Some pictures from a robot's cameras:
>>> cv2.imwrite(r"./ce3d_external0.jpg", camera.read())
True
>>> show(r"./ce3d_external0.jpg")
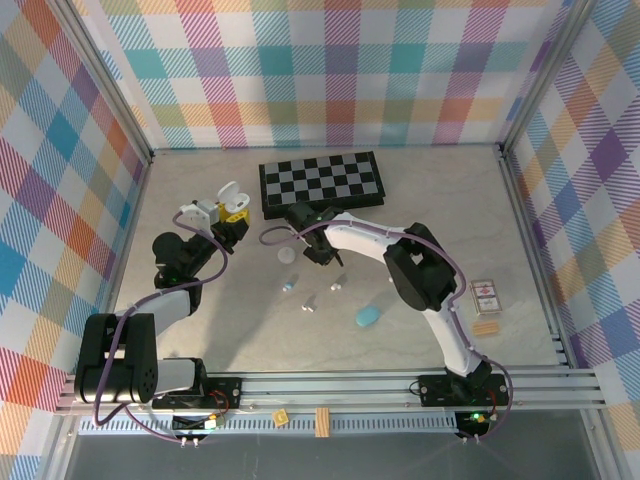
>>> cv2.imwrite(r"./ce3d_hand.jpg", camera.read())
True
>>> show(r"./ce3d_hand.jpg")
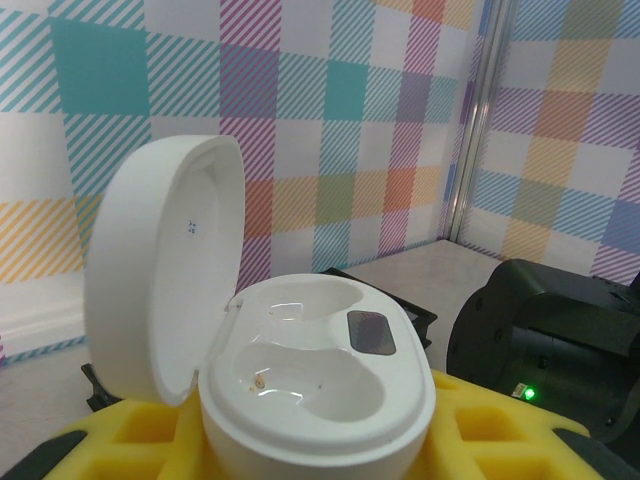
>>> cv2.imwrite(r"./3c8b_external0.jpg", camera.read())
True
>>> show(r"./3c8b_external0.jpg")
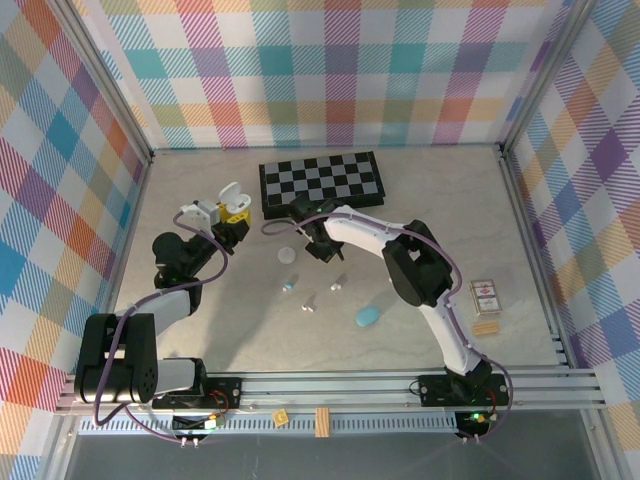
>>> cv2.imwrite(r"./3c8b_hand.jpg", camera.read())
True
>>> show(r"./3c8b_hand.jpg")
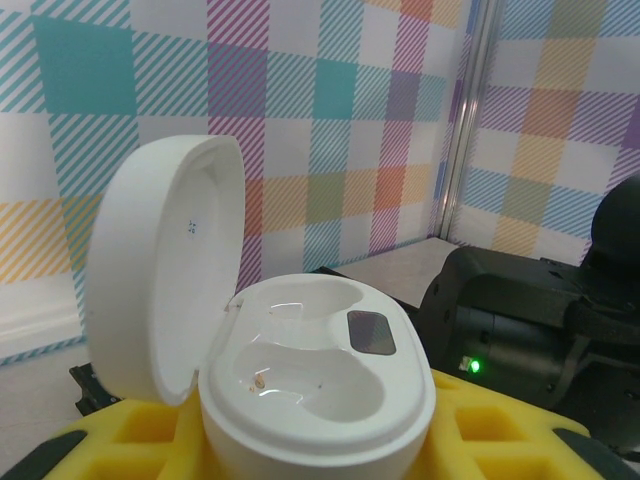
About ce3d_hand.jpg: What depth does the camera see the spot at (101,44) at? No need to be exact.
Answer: Around 40 cm.
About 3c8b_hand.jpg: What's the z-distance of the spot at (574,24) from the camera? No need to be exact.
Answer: Around 71 cm.
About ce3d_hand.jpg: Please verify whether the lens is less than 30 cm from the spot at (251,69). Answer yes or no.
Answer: No.
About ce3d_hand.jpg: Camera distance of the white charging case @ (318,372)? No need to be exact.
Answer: Around 7 cm.
